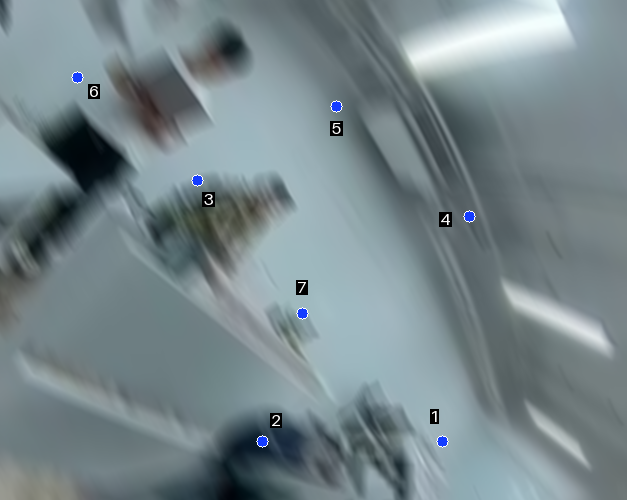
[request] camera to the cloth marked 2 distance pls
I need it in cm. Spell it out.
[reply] twenty-nine centimetres
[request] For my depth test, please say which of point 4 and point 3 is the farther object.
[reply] point 4
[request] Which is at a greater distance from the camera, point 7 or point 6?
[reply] point 7
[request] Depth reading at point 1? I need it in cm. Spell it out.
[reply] five hundred thirty-two centimetres
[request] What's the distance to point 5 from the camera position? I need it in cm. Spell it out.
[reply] three hundred thirty-three centimetres
